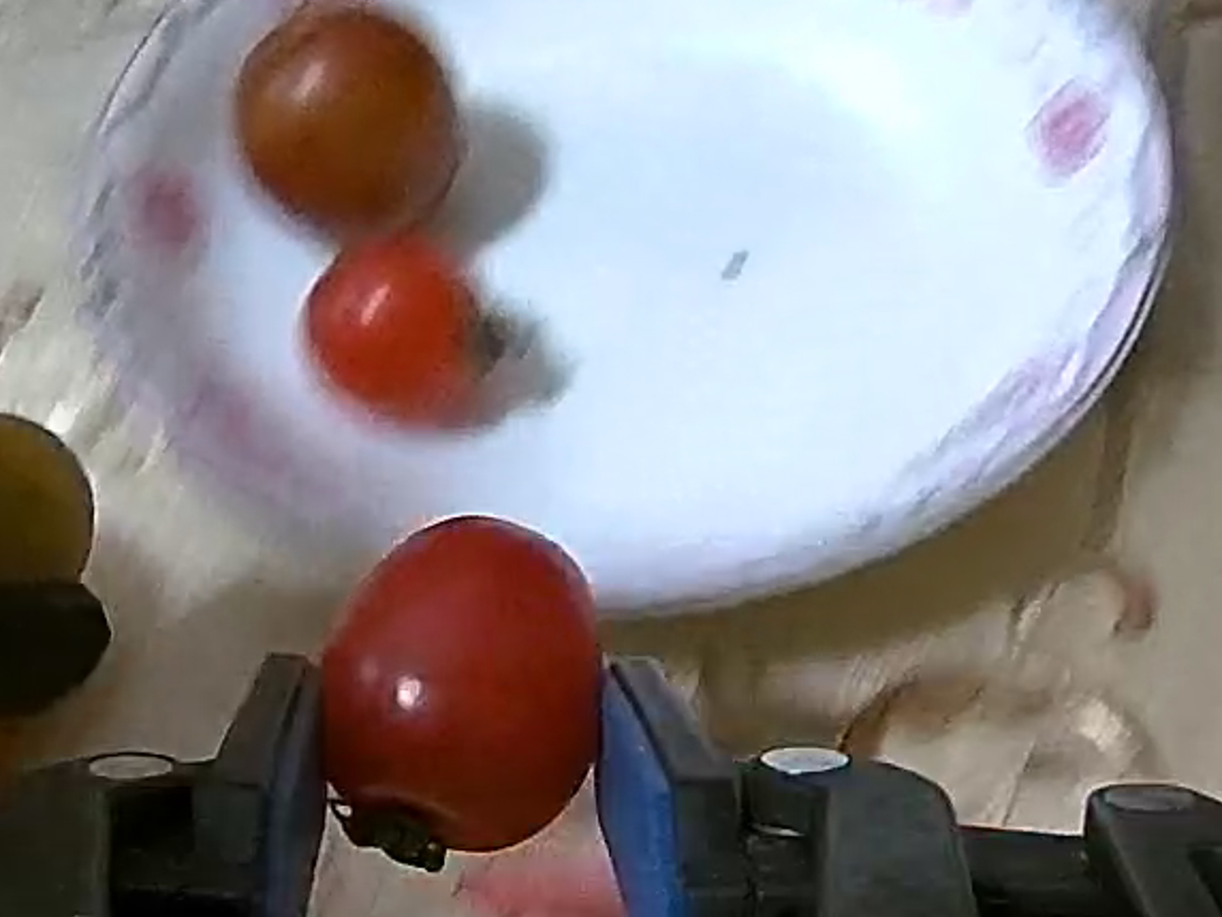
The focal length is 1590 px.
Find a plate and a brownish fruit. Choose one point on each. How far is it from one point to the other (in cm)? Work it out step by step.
Plate: at (821, 169), depth ≈ 27.6 cm
Brownish fruit: at (347, 112), depth ≈ 25.6 cm
Gap in the image plane ≈ 8.3 cm
Depth gap = 27.6 - 25.6 = 2.0 cm
Straight-line distance = sqrt(gap in the image plane^2 + depth gap^2) = sqrt(8.3^2 + 2.0^2) = 8.5 cm
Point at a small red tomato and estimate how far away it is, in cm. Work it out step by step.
Location: (464, 653)
Edges: (457, 520), (466, 849)
Span in pixels = sqrt((466 - 457)^2 + (849 - 520)^2) = 329 px
True span ≈ 2.9 cm
Depth = focal length * true span / span in pixels = 1590 * 2.9 / 329 = 14.0 cm
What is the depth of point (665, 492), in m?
0.238
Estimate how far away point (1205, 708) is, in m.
0.209
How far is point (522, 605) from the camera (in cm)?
13.6
